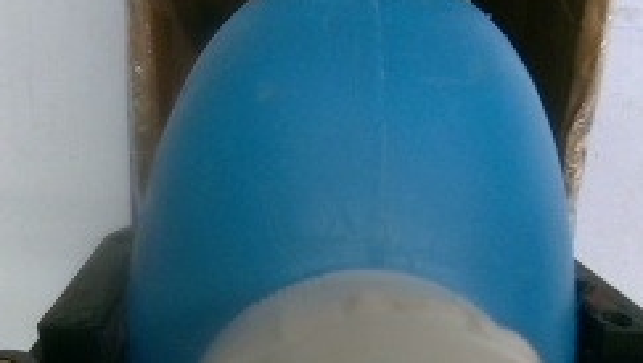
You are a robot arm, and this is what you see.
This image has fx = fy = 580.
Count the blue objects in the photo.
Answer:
One
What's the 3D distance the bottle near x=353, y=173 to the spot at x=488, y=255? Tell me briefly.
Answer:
The straight-line distance between the bottle near x=353, y=173 and the spot at x=488, y=255 is 1.9 cm.
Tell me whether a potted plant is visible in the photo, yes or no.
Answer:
No, there is no potted plant in view.
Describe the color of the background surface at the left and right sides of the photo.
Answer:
Plain whitish surface
